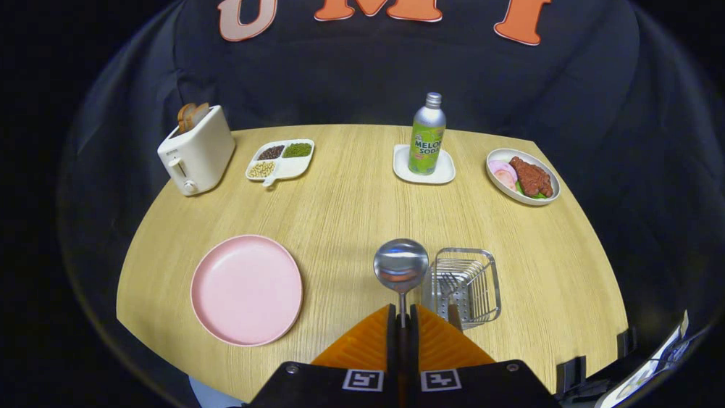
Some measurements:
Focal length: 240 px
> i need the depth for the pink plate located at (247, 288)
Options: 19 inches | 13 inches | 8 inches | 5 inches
13 inches
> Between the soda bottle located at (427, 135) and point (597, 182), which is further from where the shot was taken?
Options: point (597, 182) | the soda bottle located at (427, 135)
point (597, 182)
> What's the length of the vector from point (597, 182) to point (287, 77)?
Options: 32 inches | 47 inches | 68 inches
47 inches
